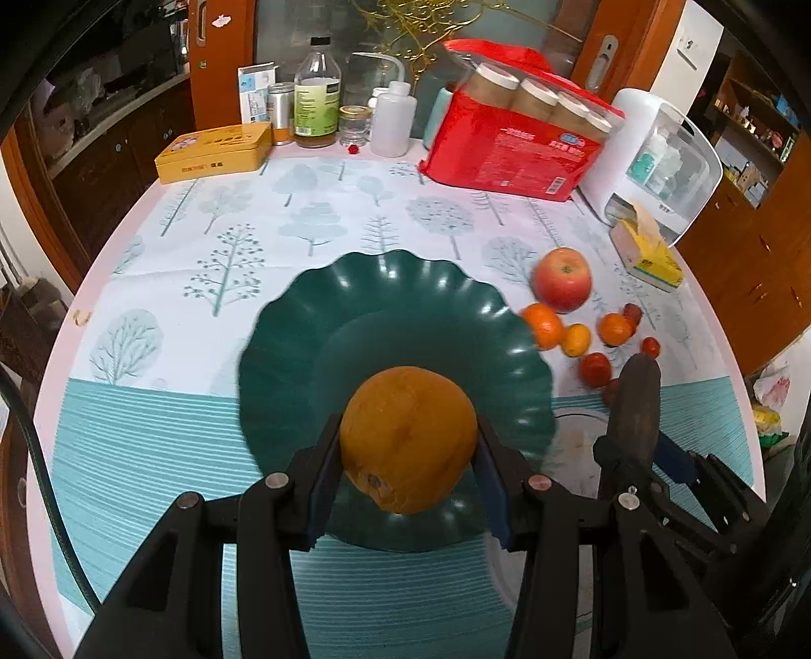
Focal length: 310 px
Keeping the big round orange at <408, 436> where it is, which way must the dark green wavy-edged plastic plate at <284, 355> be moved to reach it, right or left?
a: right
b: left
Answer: a
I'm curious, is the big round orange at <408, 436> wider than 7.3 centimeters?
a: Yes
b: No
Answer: b
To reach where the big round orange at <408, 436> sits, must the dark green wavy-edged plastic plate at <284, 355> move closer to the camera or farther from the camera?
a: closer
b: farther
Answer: a
